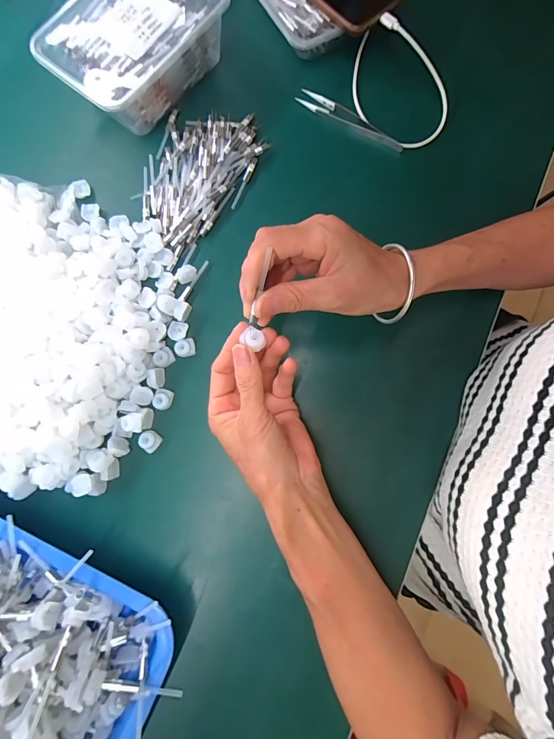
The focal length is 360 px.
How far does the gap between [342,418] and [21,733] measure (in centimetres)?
29.7

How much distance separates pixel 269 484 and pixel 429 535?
0.653 ft

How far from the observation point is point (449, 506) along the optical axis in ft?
0.88

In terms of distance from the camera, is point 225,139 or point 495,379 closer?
point 495,379

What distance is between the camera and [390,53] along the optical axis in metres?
0.34

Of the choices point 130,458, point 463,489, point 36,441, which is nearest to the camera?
point 463,489

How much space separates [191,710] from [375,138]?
547 mm

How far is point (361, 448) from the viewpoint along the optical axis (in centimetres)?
34.6

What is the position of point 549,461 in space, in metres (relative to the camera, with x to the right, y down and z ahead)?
(0.162, 0.053, 0.211)

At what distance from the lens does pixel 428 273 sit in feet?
0.83

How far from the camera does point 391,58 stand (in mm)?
344

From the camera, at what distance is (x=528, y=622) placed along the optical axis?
7.83 inches

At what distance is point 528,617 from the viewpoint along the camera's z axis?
20.0 cm

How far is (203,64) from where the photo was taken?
1.177 ft

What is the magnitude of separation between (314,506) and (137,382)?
186 mm

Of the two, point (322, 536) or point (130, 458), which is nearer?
point (322, 536)

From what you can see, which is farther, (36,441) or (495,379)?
(36,441)

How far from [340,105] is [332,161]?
0.196 ft

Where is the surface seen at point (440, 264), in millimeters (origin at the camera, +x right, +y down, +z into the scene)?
(123, -80, 256)

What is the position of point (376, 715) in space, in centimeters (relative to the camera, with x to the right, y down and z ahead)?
(6.8, 22.7, 26.1)

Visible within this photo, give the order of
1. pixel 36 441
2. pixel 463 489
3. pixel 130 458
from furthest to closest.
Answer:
1. pixel 130 458
2. pixel 36 441
3. pixel 463 489

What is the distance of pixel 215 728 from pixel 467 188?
0.55m

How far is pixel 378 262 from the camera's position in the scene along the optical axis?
0.24 m
